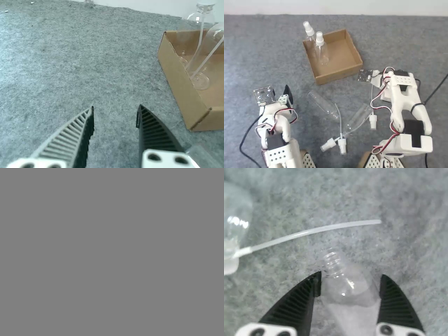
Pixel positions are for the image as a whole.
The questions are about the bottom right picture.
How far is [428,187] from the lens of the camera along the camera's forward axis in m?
0.111

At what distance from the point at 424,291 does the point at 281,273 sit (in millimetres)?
138

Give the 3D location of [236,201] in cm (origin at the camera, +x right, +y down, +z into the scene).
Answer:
(-6.3, -3.2, 10.2)

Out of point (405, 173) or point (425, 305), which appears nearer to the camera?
point (405, 173)

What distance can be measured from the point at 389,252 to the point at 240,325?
0.477 ft

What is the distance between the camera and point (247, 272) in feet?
0.404

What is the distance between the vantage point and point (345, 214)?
0.117m

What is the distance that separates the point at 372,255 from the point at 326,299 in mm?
55

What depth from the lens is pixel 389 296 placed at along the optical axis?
4.06 inches

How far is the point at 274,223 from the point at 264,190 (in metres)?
0.021

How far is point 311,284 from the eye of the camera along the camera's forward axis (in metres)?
0.117

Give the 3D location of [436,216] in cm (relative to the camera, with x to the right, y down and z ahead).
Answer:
(7.8, -2.7, 12.2)

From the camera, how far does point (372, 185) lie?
0.110m

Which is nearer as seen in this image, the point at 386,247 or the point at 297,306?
the point at 297,306

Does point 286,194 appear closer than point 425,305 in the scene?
Yes

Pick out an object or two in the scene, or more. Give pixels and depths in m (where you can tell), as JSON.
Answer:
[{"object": "grey carpet", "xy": [399, 195], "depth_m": 0.114}, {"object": "loose dip tube", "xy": [311, 230], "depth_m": 0.118}, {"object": "uncapped clear bottle", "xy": [344, 288]}]

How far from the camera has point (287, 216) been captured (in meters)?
0.111

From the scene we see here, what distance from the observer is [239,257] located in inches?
4.61
